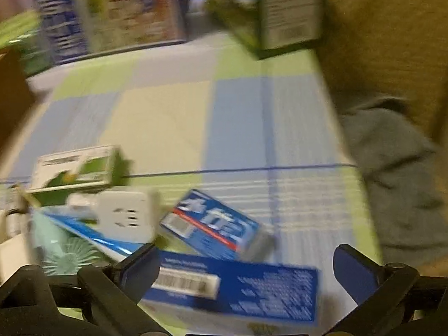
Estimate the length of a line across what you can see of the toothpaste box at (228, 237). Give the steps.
Physical size ≈ 9.0 cm
Opposite edges: (175, 206), (262, 258)
Size in pixels = √((262 − 175)² + (258 − 206)²) = 101 px
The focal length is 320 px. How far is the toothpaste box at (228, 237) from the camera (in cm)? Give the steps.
Depth = focal length × physical size ÷ size in pixels = 320 × 9.0 ÷ 101 = 28.5 cm
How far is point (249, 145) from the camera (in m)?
0.363
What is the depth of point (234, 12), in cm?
47.5
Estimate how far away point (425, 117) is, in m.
0.738
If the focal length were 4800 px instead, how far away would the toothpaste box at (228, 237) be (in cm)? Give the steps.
Depth = focal length × physical size ÷ size in pixels = 4800 × 9.0 ÷ 101 = 427.7 cm
